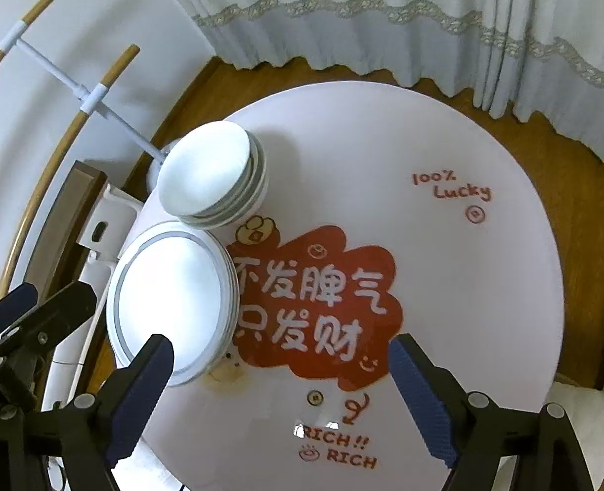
Of the spot at pixel (248,269) and the spot at pixel (114,229), the camera is farther from the spot at pixel (114,229).
From the viewpoint of this photo, the spot at pixel (132,300) is 349 millimeters away.
The z-distance from the camera to the spot at pixel (162,131) is 1499 millimeters.
